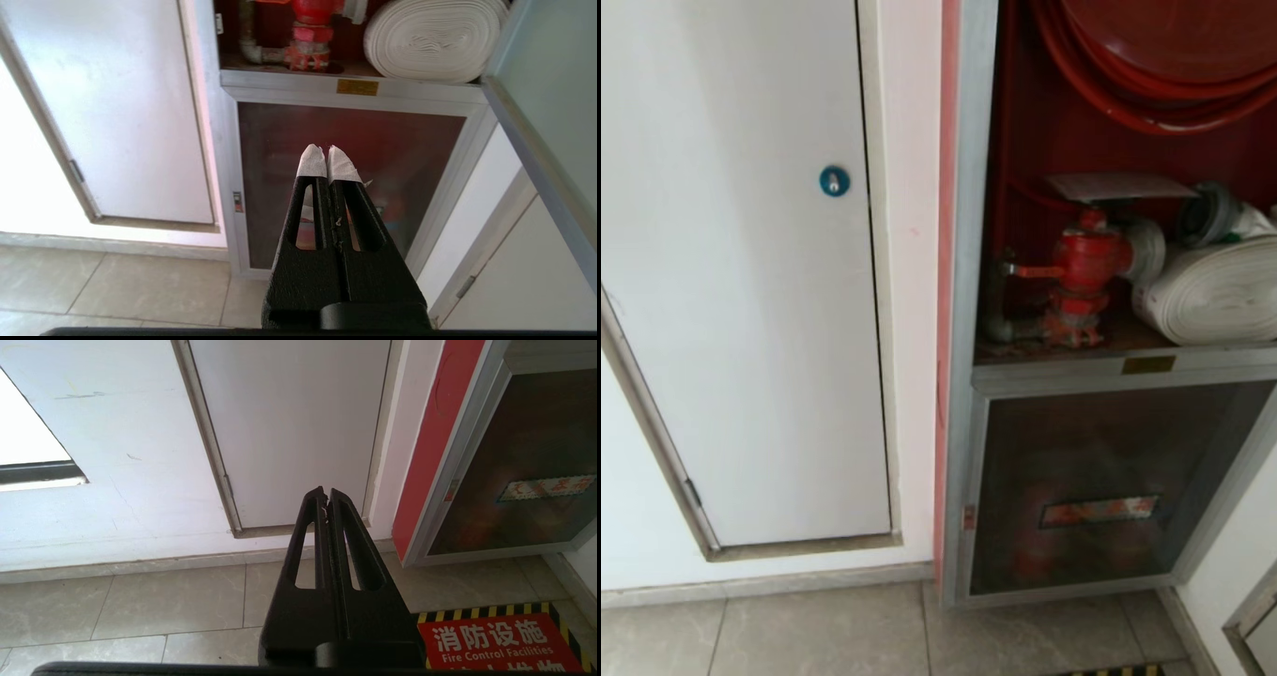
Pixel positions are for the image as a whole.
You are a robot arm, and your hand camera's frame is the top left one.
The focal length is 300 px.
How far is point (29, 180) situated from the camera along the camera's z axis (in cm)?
117.9

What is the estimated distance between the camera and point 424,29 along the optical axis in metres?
0.645

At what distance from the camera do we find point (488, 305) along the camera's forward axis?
76.2cm

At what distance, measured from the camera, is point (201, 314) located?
122.0 cm

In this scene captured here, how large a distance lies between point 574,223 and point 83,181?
146.3cm

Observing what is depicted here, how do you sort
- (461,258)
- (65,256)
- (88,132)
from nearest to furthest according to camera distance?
(461,258), (88,132), (65,256)

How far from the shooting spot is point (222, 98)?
71.9 cm

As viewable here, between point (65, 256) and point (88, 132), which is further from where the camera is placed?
point (65, 256)

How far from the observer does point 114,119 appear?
1.022 metres

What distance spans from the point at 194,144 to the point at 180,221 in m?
0.427

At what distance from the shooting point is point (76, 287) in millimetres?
1273

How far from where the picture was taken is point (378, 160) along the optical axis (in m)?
0.815

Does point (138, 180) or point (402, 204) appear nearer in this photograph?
point (402, 204)

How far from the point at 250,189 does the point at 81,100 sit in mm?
642

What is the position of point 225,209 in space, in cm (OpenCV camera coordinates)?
(-23.2, 12.3, 94.4)

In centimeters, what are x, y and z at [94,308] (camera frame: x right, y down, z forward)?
(-82.3, 55.8, 120.5)

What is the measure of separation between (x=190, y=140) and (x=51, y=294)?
0.915 metres
